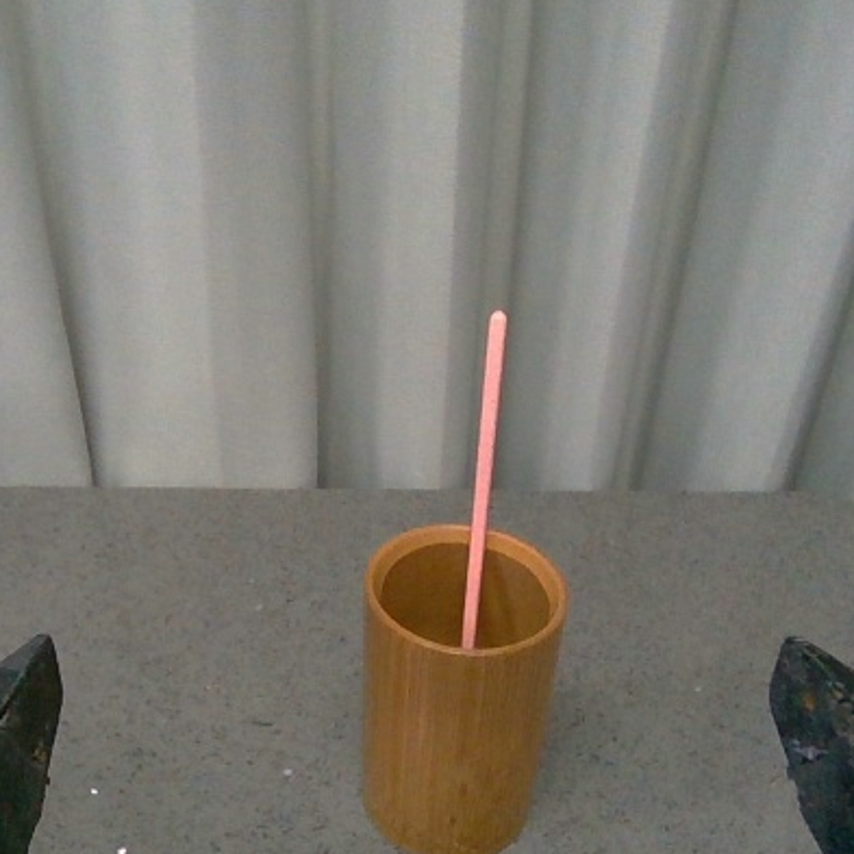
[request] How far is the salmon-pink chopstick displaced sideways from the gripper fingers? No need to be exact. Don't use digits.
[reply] Right: fifty-nine millimetres.
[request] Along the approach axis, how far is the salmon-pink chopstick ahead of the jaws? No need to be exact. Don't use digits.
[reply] Two hundred fifty-eight millimetres.
